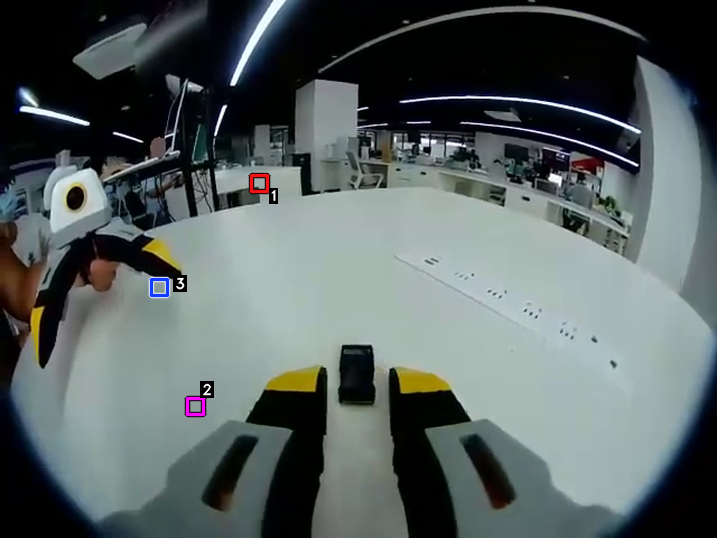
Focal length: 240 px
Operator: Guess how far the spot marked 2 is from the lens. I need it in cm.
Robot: 9.6
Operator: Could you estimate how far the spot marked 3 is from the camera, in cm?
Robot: 20.4
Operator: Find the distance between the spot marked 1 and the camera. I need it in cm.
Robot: 175.1
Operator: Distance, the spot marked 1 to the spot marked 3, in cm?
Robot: 180.5
